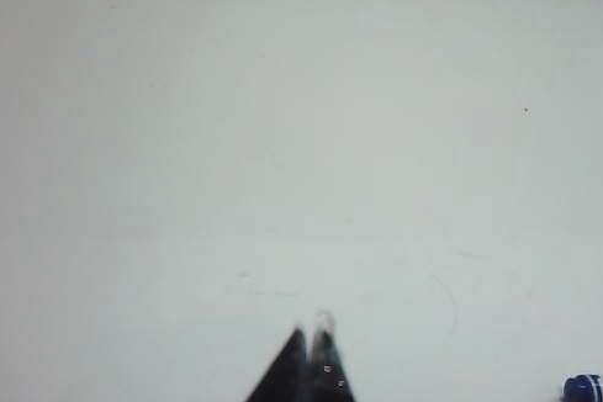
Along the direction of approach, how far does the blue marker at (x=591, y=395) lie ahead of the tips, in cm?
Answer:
7.4 cm ahead.
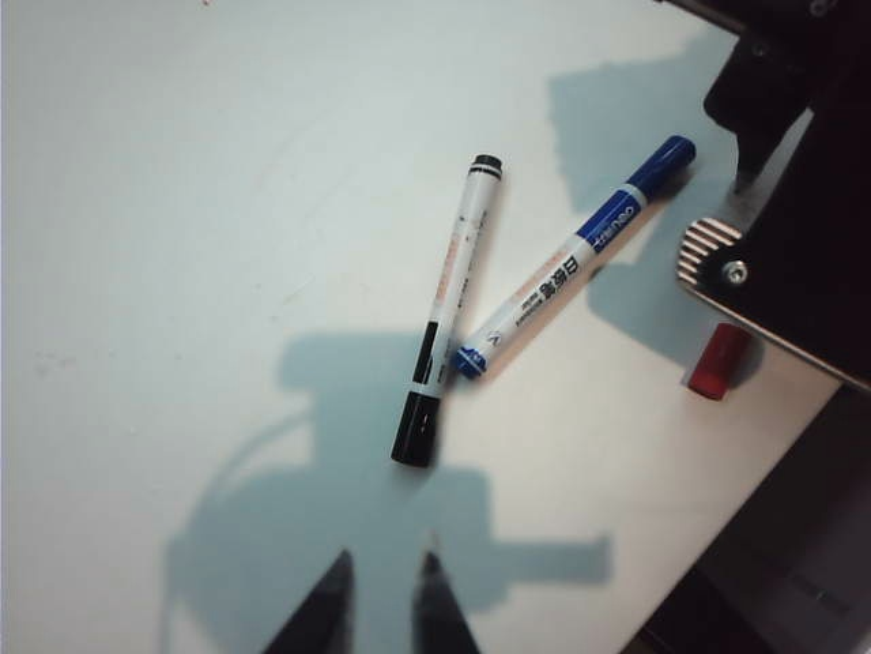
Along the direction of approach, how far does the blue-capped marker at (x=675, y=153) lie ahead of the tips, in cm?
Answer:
21.7 cm ahead.
